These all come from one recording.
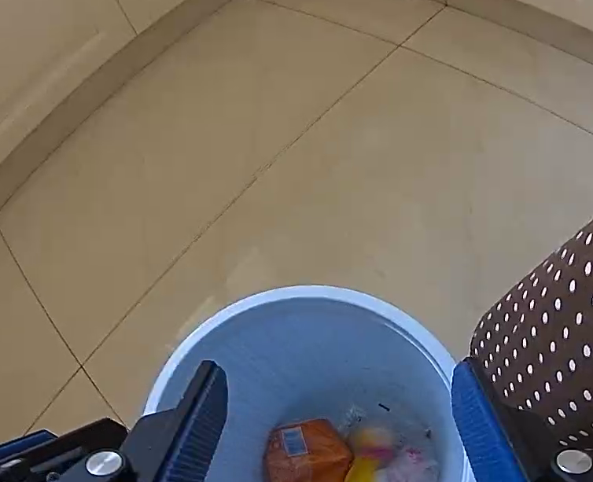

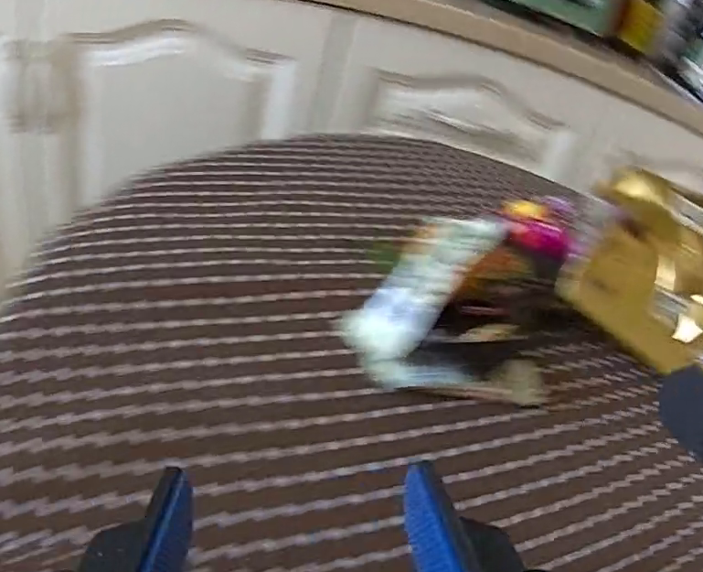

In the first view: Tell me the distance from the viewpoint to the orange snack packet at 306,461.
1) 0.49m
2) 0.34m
1
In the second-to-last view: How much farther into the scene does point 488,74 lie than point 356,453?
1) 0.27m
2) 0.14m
1
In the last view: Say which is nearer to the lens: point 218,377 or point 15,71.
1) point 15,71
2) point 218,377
2
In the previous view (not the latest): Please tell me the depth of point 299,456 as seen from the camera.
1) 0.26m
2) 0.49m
2
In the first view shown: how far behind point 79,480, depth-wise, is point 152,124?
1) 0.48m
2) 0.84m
2
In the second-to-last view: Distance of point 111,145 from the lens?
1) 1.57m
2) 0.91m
2
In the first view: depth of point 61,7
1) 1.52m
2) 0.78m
2
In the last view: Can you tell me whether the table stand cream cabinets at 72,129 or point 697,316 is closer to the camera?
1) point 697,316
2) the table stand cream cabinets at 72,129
1
